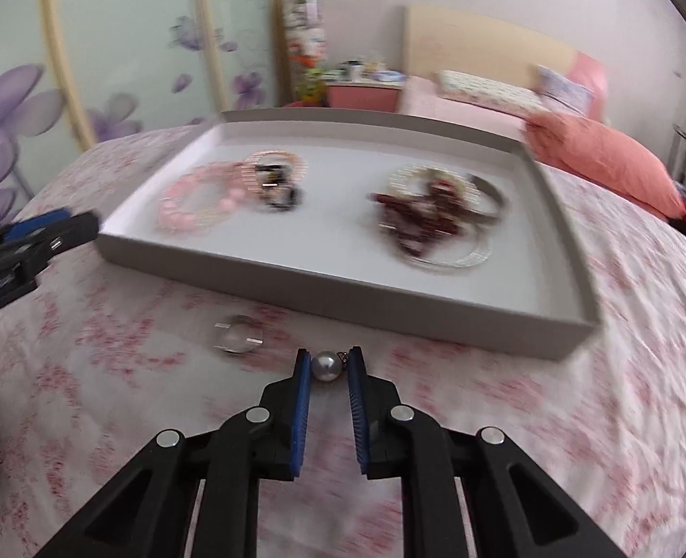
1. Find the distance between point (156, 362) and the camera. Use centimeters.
about 12.5 cm
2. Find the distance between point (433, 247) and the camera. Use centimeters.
about 17.1 cm
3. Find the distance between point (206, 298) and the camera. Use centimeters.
about 15.1 cm
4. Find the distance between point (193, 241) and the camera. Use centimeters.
about 18.1 cm
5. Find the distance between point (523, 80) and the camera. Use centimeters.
about 133.7 cm
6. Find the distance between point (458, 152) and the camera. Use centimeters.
about 24.4 cm
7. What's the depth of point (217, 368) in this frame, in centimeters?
about 12.5 cm
